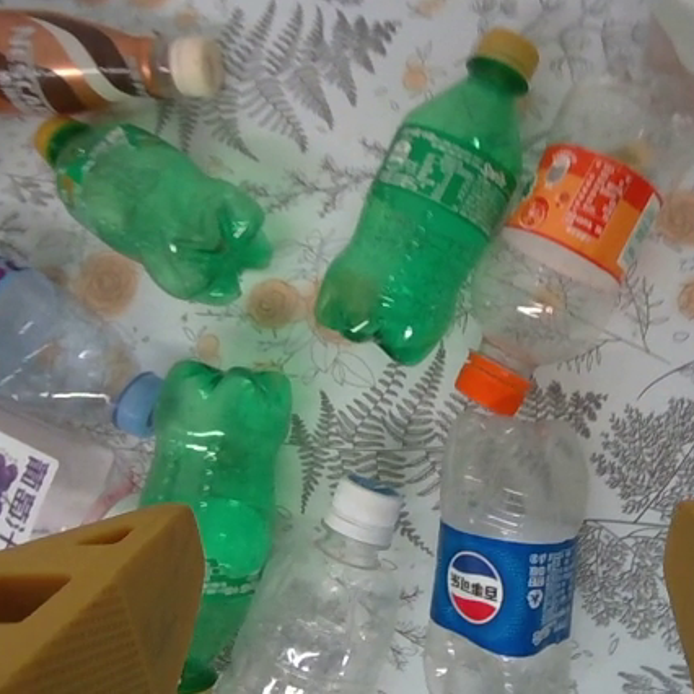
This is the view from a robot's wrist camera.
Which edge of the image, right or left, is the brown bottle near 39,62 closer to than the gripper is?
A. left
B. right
A. left

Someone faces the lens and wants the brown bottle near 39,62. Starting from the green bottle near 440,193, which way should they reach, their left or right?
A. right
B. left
A. right

